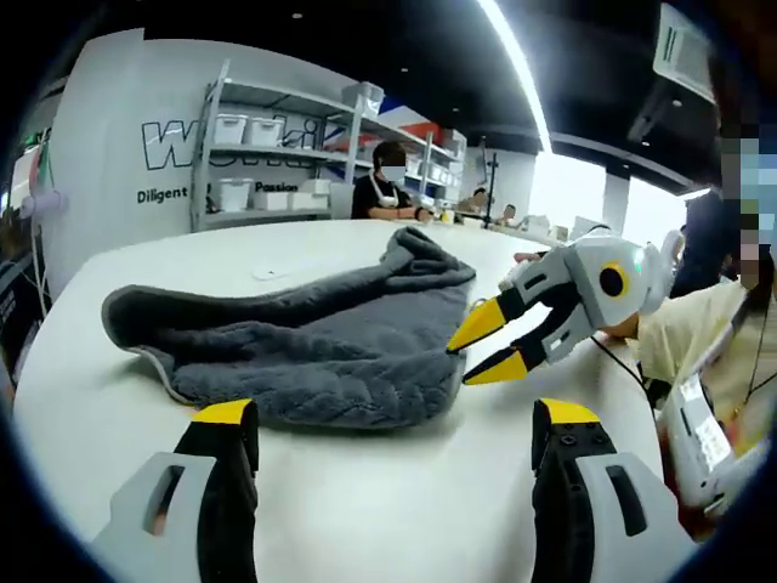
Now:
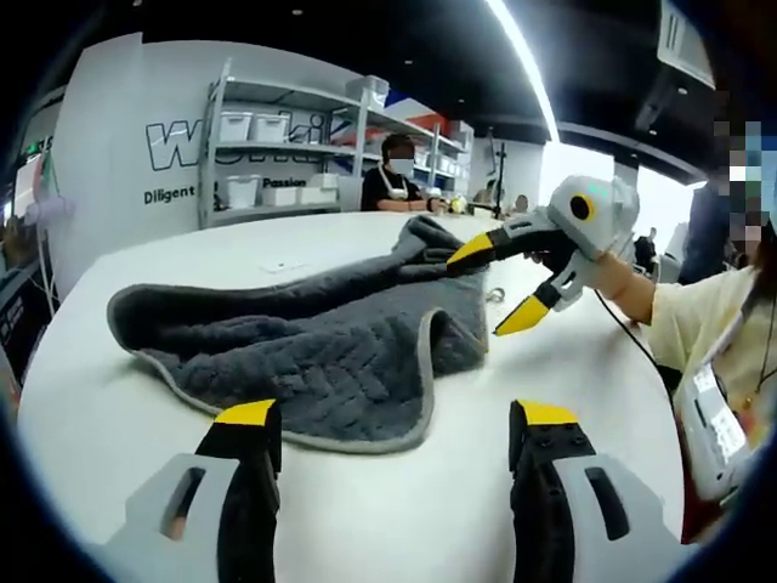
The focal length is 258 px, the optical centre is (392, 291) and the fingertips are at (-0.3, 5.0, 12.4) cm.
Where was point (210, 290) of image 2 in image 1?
[203, 297]
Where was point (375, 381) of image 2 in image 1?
[363, 390]
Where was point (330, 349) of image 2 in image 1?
[320, 356]
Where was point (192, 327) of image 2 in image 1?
[186, 332]
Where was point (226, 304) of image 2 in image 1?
[219, 311]
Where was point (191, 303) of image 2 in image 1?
[184, 308]
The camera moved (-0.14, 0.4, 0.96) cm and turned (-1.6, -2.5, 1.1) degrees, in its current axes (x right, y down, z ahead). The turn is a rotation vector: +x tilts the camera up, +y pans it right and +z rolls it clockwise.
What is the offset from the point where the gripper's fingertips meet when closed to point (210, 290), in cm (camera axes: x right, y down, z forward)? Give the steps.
Same point in image 1: (203, 297)
Lens distortion: too large to triangulate
Depth ≈ 17.8 cm
Right of the camera ≈ -15.4 cm
Down from the camera ≈ 0.0 cm
Offset = (right, down, depth) − fingertips = (-15.4, 0.0, 17.8) − (-0.3, 5.0, 12.4) = (-15.1, -5.0, 5.4) cm
Would the fingertips close on that exact spot? no
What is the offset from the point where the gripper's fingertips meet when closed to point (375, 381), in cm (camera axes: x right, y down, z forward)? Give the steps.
Same point in image 1: (363, 390)
Lens distortion: small
With the camera's turn undone = (363, 390) rotated by (1.6, 2.5, -1.1) degrees = (376, 382)
Shift in x = 376 − 375 = 1 px, too small to triangulate
Depth ≈ 17.2 cm
Right of the camera ≈ -1.2 cm
Down from the camera ≈ 6.3 cm
Offset = (right, down, depth) − fingertips = (-1.2, 6.3, 17.2) − (-0.3, 5.0, 12.4) = (-0.9, 1.3, 4.8) cm
Would the fingertips close on that exact spot? no
